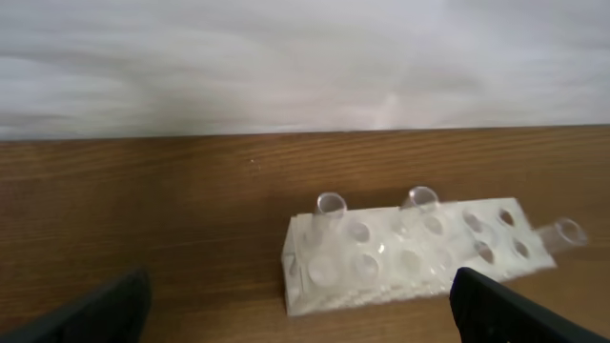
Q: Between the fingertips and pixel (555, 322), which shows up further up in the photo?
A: the fingertips
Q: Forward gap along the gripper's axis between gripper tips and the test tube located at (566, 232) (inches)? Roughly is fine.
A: around 9in
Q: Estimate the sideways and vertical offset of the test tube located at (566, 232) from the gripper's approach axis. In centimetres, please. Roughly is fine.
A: right 29cm / down 14cm
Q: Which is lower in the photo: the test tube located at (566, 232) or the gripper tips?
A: the gripper tips
